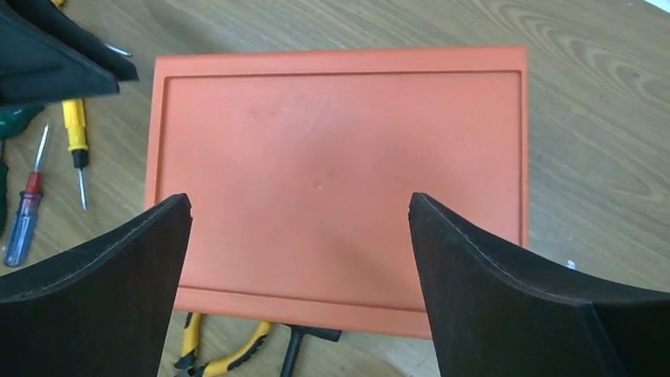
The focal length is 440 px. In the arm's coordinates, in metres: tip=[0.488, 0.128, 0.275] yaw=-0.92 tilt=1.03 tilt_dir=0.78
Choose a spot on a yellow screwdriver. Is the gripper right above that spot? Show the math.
Yellow screwdriver: at (76, 144)
Going straight down, the gripper lands at: (347, 206)
Offset right in the picture ≈ -0.303 m
Offset up in the picture ≈ 0.069 m
Picture right, in the arm's axes = (cos(yaw), sin(yaw)) = (cos(-0.92), sin(-0.92)) = (0.606, -0.796)
Picture up, in the arm's axes = (-sin(yaw), cos(yaw)) = (0.796, 0.606)
Move = offset right * picture right + offset up * picture up = -0.303 * (0.606, -0.796) + 0.069 * (0.796, 0.606) = (-0.129, 0.283) m
Target = tip + move = (0.488, 0.128) + (-0.129, 0.283) = (0.359, 0.411) m
Length of the move = sqrt((-0.129)^2 + 0.283^2) = 0.311 m
Lined up (within 0.02 m)? 0.311 >= 0.02, so no
